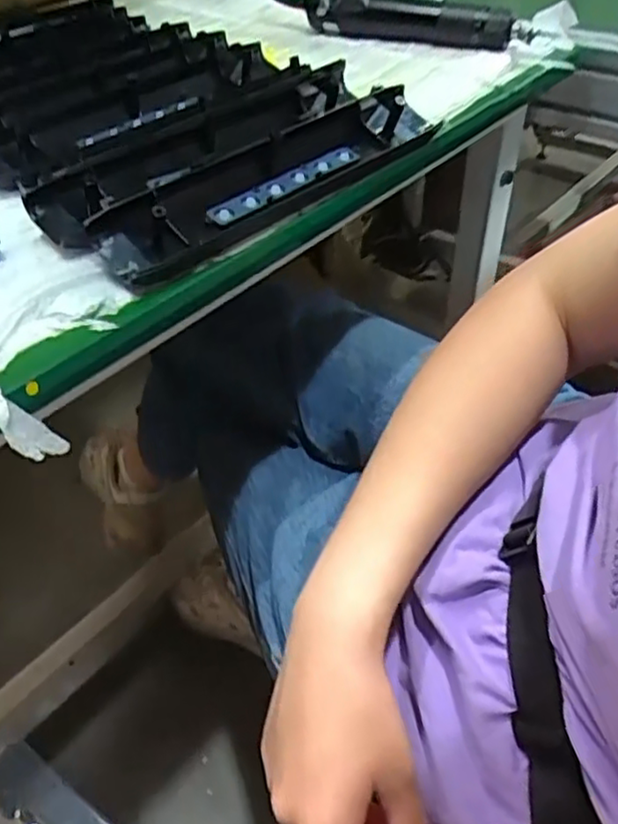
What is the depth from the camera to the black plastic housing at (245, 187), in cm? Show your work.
Opposite edges: (106, 263), (412, 109)
True span across the view ≈ 22.2 cm
Apparent span = √((412 − 106)² + (263 − 109)²) = 343 px
Focal length ≈ 680 px
Distance from the camera = focal length × true span / apparent span = 680 × 22.2 / 343 = 44.0 cm
